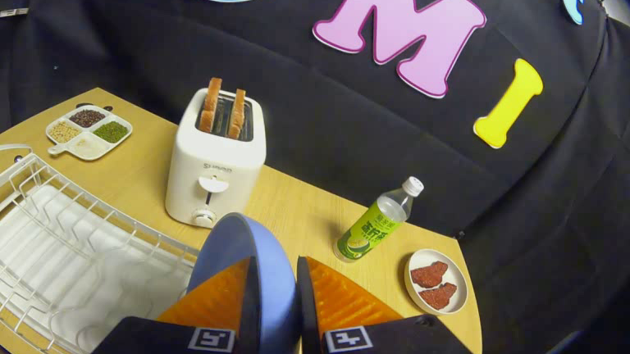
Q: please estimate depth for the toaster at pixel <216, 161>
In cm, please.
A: Roughly 30.4 cm.
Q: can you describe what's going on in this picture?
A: a gripper with orange fingers is holding something blue and rounded in a kitchen-like setup. around it are a white toaster with two slices of bread, a wire dish rack, a bottle with a green label, a divided dish of small grains or beans and a plate with two reddish-brown pieces of food. behind it all is a black cloth with big colorful letters on it.
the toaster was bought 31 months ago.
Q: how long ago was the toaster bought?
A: it was bought 31 months ago.
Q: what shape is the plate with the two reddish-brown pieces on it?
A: it's a rounded, oval-looking plate.
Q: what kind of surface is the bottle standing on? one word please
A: table
